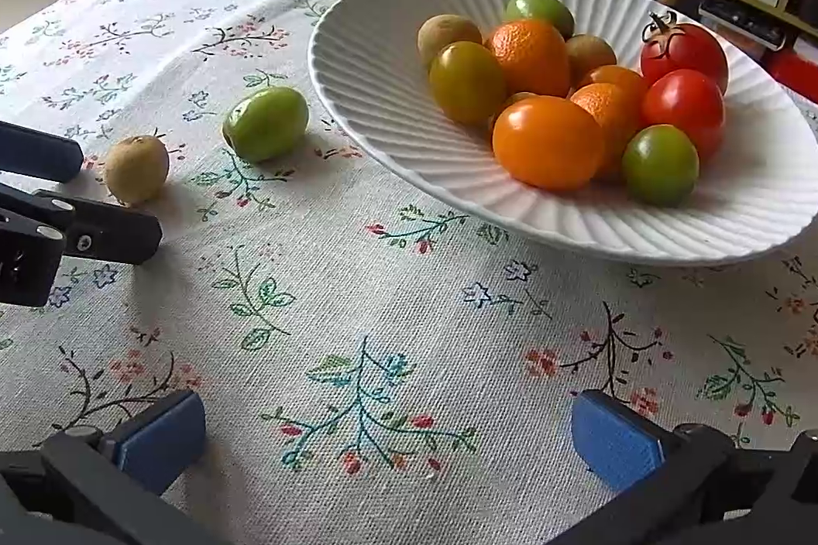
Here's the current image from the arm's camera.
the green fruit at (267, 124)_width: 3.4 centimeters
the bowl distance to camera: 18.6 centimeters
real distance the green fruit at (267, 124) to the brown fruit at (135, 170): 5.2 centimeters
